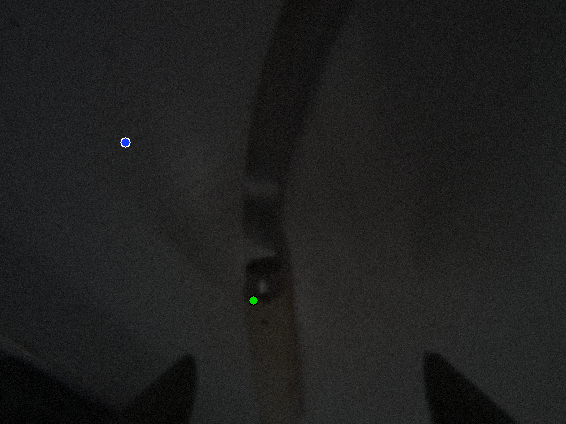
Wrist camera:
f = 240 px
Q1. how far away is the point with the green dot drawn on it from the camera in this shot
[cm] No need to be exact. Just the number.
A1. 10

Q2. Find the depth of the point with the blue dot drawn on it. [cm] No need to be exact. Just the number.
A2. 10

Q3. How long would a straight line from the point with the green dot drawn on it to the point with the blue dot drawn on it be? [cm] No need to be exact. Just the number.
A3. 8

